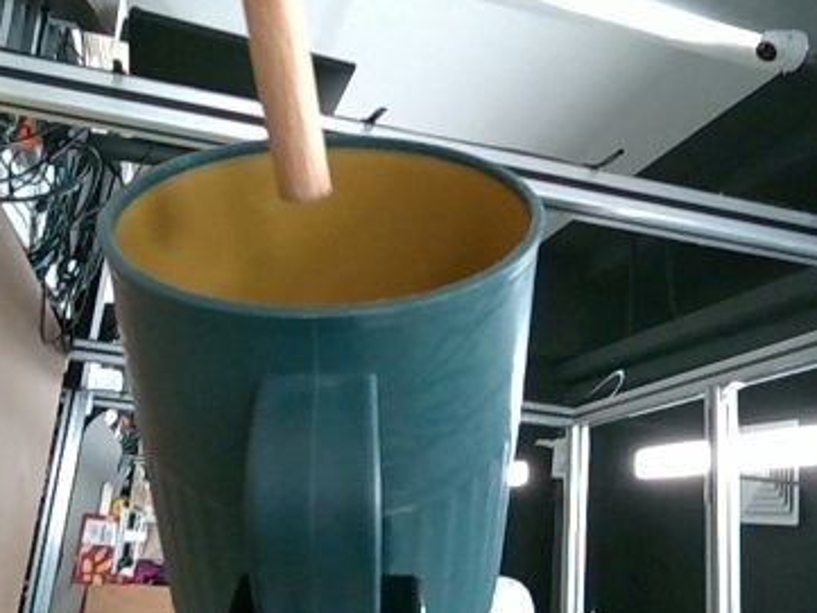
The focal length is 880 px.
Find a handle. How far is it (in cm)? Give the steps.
Location: (315, 555)
Edge pixels: (252, 584), (381, 584)
Span in the image = 381 - 252 = 129 px
True span ≈ 1.8 cm
Distance = focal length × true span / span in the image = 880 × 1.8 / 129 = 12.3 cm
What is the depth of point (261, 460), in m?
0.123
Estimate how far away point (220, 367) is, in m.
0.135
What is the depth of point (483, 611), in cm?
18.4
